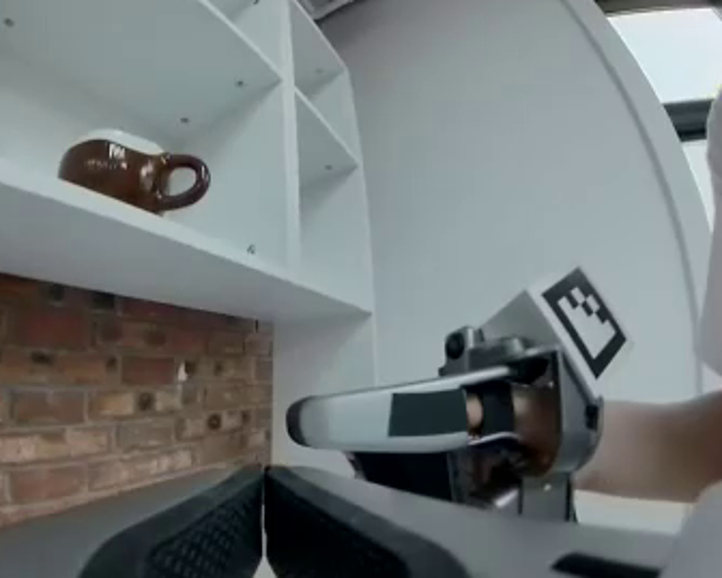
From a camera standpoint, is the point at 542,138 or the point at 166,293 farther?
the point at 542,138

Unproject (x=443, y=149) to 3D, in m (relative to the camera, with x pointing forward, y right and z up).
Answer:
(1.008, 0.268, 0.427)

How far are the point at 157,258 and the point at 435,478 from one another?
0.922ft

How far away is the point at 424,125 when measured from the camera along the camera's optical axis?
1.05 metres

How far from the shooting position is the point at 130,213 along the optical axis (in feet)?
0.61

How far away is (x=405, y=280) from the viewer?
972 millimetres

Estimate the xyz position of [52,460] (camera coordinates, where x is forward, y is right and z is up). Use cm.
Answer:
(28.3, -41.1, -24.8)

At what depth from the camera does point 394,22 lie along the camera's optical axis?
3.886ft

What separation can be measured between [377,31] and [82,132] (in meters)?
1.30

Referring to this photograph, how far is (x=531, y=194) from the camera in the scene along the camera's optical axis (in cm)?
89.2

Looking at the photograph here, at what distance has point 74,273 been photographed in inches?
10.56

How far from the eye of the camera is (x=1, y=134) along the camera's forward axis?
0.23 metres

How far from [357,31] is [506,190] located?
38.22 inches

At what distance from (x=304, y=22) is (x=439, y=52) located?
673 mm

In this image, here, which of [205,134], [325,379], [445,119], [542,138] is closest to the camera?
[205,134]

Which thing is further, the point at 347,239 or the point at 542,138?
the point at 542,138

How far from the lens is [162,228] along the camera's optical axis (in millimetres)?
213

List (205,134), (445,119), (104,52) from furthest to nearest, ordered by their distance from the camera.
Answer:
(445,119) → (205,134) → (104,52)

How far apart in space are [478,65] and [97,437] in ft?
4.70

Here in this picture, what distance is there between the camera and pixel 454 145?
99.9 cm

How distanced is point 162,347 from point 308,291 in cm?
30.2

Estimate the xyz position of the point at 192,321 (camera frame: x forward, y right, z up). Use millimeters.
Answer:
(573, -325, -63)

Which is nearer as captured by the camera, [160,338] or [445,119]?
[160,338]
